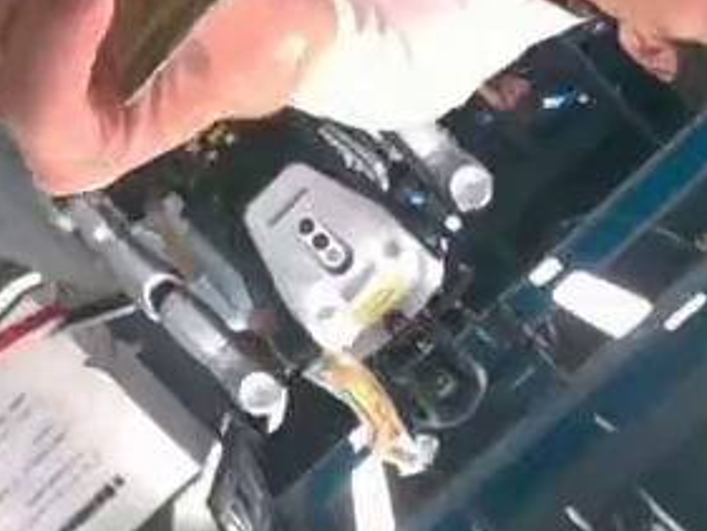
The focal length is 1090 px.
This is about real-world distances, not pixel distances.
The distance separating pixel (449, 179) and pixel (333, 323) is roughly 1.3 ft.
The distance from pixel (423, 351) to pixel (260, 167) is 1.7 ft.
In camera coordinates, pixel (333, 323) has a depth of 7.0 ft.
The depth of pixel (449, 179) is 7.4 ft.
